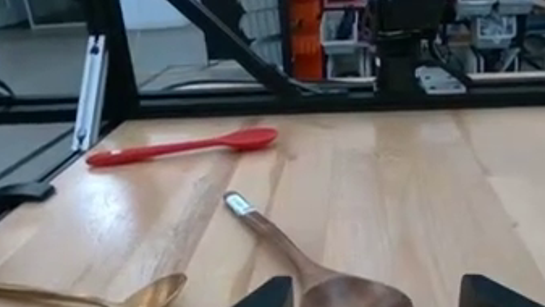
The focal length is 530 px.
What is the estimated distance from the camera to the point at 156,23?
5.621 m

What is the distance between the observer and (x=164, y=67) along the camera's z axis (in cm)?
453.9

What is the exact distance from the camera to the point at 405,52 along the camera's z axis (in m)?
0.653

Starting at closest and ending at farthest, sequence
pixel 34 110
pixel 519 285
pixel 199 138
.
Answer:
pixel 519 285, pixel 199 138, pixel 34 110

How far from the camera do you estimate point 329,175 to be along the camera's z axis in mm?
489

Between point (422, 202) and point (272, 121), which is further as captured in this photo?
point (272, 121)

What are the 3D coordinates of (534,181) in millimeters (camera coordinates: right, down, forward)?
(228, 24, 434)

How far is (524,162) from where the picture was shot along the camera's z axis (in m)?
0.477

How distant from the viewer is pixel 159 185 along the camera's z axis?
19.84 inches

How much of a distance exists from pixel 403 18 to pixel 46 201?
43.0 cm

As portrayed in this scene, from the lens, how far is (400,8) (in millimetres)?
611

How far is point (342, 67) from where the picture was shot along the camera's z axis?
236.7cm

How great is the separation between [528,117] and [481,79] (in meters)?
0.114

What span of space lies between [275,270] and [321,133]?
0.279m

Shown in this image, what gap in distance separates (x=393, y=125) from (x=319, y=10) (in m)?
1.996

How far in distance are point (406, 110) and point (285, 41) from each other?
2108 mm

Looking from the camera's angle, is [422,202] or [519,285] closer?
[519,285]

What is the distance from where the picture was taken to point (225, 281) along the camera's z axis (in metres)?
0.341

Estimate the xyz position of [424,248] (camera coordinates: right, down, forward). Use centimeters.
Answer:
(10.7, 6.6, 35.4)

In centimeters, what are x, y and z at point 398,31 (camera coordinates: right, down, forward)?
(15.4, -14.7, 63.9)

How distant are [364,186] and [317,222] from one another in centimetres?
7.5

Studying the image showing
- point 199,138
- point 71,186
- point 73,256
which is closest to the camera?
point 73,256

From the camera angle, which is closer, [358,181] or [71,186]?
[358,181]
